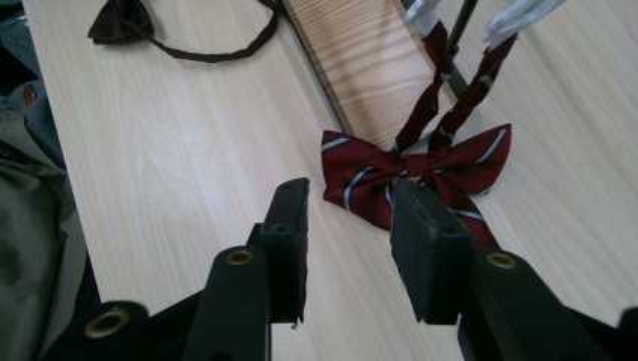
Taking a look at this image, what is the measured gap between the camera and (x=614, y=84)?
0.262m

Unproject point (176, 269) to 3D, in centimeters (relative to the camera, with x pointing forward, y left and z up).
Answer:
(26.0, 11.3, -7.2)

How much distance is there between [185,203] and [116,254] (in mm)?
70

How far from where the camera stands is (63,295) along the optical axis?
32.5 centimetres

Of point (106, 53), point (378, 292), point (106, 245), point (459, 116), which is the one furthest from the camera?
point (106, 53)

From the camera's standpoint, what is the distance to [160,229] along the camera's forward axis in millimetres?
267

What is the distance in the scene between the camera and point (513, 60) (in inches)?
10.73

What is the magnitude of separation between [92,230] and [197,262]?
0.317 ft

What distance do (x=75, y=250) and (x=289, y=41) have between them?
0.295 metres

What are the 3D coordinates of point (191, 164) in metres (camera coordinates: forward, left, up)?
(0.275, 0.107, 0.013)

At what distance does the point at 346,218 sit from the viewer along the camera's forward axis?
0.847ft

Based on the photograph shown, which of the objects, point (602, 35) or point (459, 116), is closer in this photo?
point (459, 116)

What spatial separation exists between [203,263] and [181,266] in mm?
19

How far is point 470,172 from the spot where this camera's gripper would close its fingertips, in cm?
15.3

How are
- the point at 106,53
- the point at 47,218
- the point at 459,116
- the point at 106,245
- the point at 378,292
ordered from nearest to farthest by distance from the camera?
1. the point at 459,116
2. the point at 378,292
3. the point at 106,245
4. the point at 106,53
5. the point at 47,218

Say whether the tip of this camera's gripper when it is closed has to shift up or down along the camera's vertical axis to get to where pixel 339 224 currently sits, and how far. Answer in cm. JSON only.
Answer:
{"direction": "down", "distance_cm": 2.9}

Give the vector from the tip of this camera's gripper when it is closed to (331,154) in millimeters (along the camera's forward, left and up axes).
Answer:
(112, 0, 24)

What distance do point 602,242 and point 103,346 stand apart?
0.310m

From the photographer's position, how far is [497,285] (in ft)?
0.200

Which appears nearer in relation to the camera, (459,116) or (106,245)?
(459,116)

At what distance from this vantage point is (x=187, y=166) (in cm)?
27.5

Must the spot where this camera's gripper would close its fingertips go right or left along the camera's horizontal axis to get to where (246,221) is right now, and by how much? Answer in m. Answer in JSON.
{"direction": "left", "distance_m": 0.067}

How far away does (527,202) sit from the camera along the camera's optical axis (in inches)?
9.85

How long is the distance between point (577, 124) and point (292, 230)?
0.940 feet

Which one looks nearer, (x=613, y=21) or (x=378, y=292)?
(x=378, y=292)

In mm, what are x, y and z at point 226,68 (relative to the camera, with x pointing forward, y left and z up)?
(290, 82, 99)

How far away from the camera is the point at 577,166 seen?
252mm
